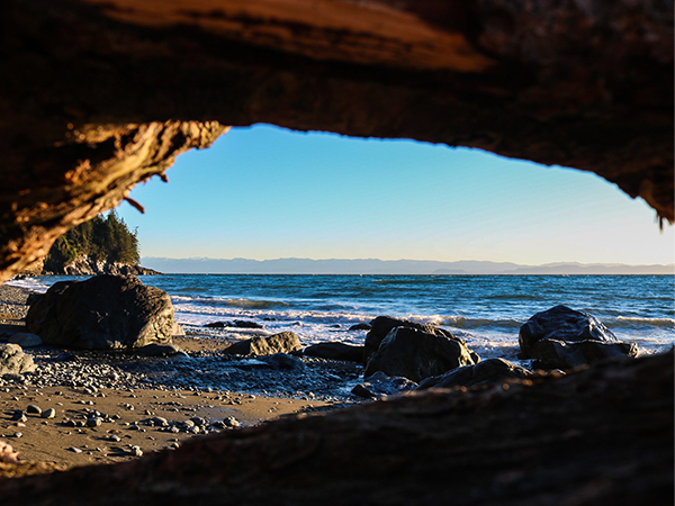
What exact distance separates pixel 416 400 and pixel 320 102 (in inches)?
57.8

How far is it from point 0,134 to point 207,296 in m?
32.0

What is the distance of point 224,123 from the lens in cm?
202

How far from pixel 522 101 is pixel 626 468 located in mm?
1334

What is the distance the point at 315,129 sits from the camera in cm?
208

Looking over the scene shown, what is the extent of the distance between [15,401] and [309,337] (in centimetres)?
934

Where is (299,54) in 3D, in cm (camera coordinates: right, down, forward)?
(-15, -77, 159)

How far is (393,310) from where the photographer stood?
22922 mm

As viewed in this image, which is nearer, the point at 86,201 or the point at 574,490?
the point at 574,490

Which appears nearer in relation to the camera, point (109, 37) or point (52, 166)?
point (109, 37)

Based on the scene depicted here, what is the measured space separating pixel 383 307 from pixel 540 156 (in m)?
22.8

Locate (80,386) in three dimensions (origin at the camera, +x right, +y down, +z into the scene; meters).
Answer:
(-3.94, 2.04, 6.26)

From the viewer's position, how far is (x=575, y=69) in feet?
4.92

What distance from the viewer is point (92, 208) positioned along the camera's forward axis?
257 centimetres

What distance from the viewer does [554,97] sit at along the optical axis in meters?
1.60

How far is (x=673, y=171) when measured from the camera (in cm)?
188

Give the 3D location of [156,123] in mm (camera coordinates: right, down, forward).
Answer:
(-998, -718, 2260)

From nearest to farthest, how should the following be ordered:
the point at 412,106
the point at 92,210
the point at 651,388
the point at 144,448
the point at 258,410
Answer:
the point at 651,388, the point at 412,106, the point at 92,210, the point at 144,448, the point at 258,410

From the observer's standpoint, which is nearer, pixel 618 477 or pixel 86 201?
pixel 618 477

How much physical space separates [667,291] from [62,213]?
47.3 metres

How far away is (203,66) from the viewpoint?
1644 mm

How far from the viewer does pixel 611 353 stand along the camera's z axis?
8383 millimetres

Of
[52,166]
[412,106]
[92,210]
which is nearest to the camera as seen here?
[412,106]
